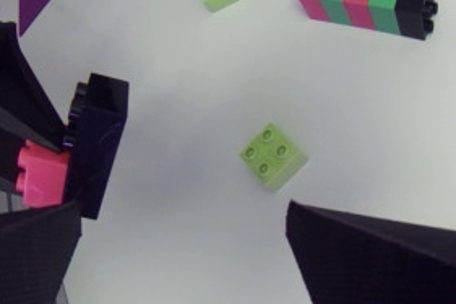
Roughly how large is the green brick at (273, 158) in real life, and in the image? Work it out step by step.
Physical size ≈ 3.6 cm
Opposite edges: (253, 138), (291, 176)
Size in pixels = sqrt((291 - 253)^2 + (176 - 138)^2) = 54 px
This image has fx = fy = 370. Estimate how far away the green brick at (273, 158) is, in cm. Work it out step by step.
Depth = focal length * physical size / size in pixels = 370 * 3.6 / 54 = 24.7 cm
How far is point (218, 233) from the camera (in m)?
0.256
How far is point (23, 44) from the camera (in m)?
0.655
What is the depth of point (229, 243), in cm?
24.8
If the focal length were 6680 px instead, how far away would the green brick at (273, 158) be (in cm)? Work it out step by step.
Depth = focal length * physical size / size in pixels = 6680 * 3.6 / 54 = 445.3 cm
